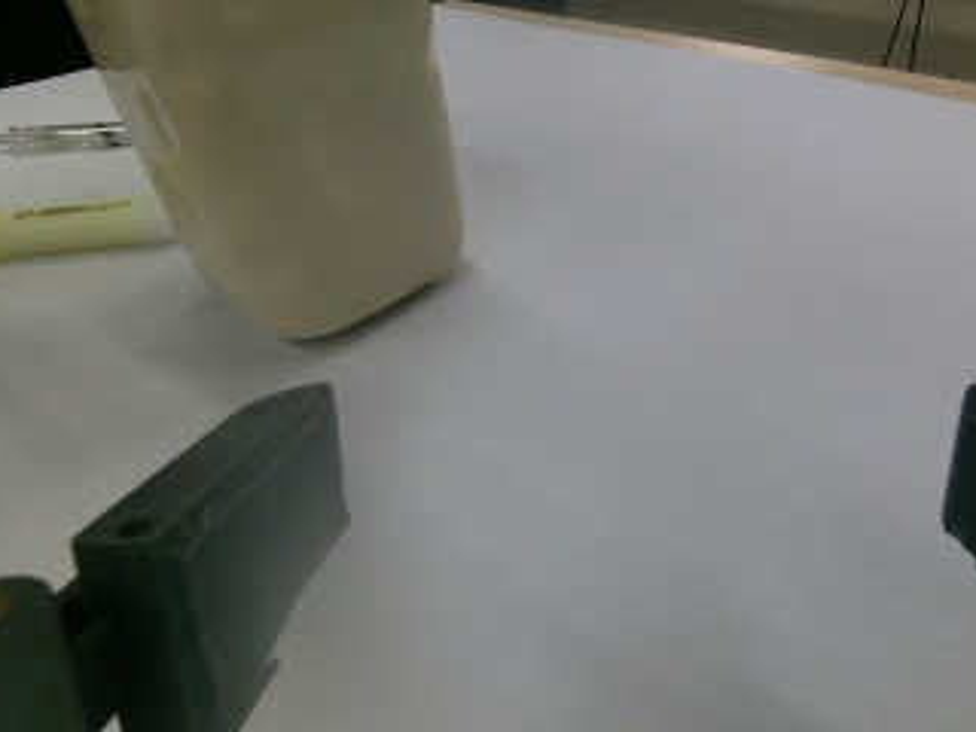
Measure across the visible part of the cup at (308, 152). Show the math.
Physical size ≈ 8.9 cm
Edges: (151, 175), (450, 132)
Apparent size = sqrt((450 - 151)^2 + (175 - 132)^2) = 302 px
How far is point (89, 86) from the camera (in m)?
0.44
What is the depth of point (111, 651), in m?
0.06
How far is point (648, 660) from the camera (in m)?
0.14
